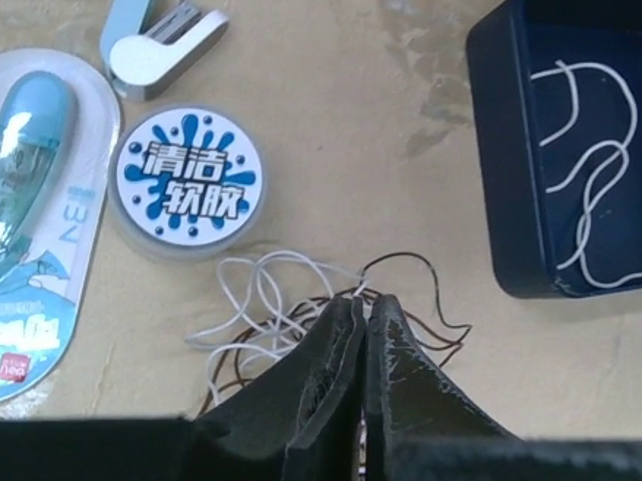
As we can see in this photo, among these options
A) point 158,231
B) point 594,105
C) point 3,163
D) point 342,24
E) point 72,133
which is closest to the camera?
point 158,231

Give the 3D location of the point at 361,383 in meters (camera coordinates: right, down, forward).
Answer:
(0.006, 0.021, 0.093)

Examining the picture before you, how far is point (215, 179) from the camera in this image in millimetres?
272

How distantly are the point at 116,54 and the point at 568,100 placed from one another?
0.932 ft

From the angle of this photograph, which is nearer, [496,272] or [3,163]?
[3,163]

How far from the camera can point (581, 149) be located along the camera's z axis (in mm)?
408

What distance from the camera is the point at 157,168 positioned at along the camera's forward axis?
0.266m

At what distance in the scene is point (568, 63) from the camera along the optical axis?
0.412m

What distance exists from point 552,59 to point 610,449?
425 millimetres

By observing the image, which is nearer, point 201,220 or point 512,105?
point 201,220

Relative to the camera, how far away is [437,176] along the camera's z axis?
1.241 feet

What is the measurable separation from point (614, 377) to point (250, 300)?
0.804 feet

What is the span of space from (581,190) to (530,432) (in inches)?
6.28

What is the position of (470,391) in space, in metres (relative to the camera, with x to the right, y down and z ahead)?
(0.089, 0.089, 0.371)

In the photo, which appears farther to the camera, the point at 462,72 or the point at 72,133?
the point at 462,72

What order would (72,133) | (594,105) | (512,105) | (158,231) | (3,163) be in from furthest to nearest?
(594,105), (512,105), (72,133), (3,163), (158,231)

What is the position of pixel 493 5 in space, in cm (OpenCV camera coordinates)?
(11.6, -15.8, 40.2)

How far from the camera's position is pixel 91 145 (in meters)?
0.323

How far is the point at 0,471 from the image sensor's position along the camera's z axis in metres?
0.034

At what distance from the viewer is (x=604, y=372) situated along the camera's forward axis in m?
0.398

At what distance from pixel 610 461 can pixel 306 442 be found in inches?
1.52

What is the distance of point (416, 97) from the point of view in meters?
0.379

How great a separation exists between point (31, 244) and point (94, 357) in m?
0.061
